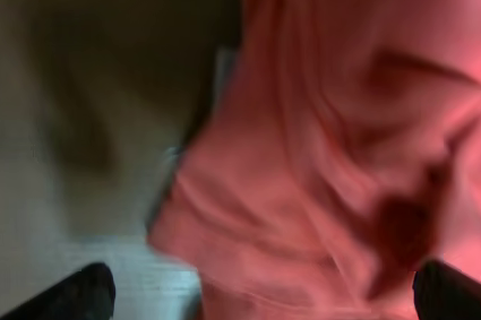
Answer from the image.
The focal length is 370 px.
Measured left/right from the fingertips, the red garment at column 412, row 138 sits five centimetres right.
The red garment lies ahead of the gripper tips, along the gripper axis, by three centimetres.
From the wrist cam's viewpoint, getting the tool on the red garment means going up.
